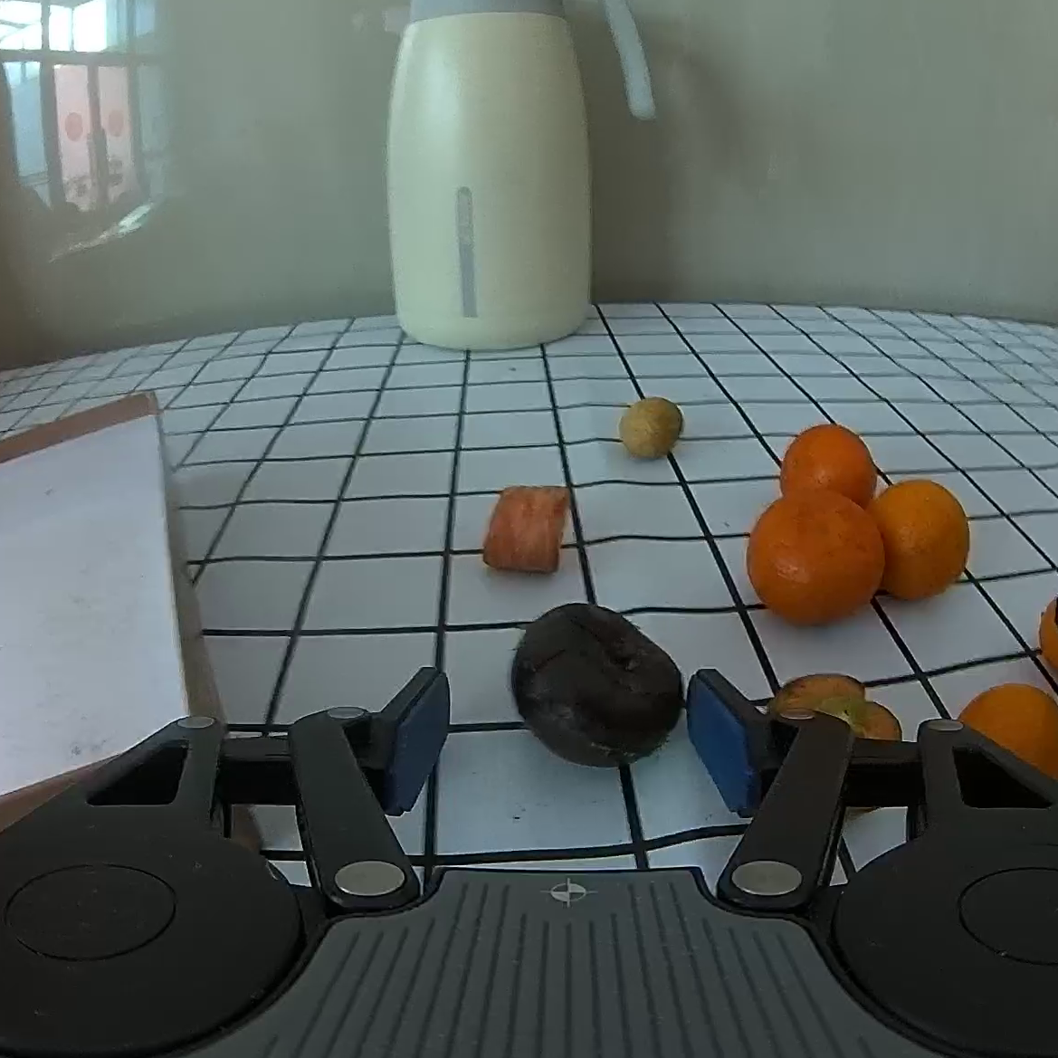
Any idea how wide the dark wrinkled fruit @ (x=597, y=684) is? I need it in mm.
42 mm
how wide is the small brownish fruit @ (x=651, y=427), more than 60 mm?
nope
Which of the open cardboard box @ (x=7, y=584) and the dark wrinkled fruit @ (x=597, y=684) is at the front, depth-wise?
the dark wrinkled fruit
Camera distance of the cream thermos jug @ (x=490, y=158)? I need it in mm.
345 mm
